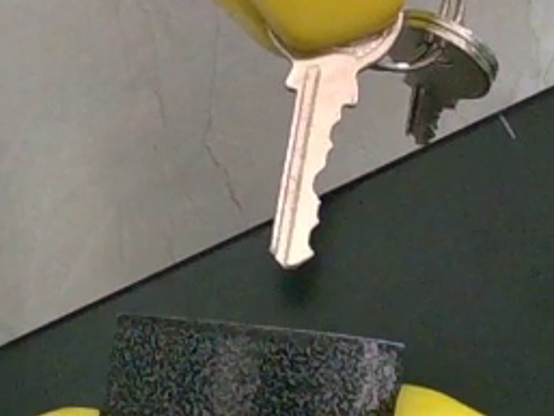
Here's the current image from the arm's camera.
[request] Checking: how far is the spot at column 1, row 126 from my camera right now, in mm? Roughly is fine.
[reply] 304
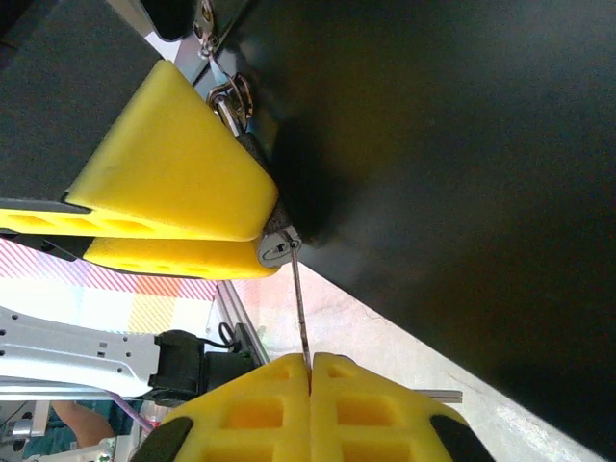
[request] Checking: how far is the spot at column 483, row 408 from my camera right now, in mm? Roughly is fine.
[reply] 212
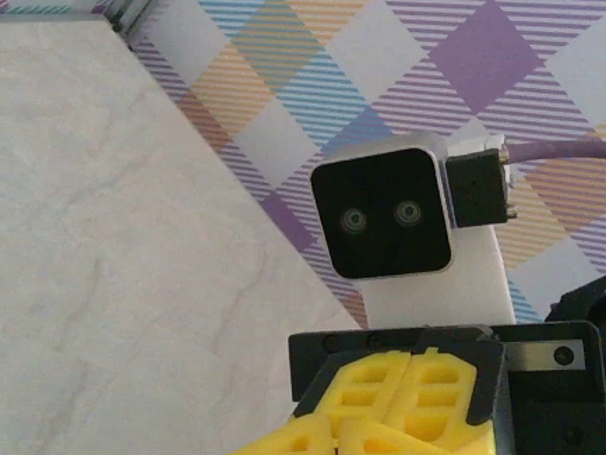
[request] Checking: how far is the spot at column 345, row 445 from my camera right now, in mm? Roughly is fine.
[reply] 77
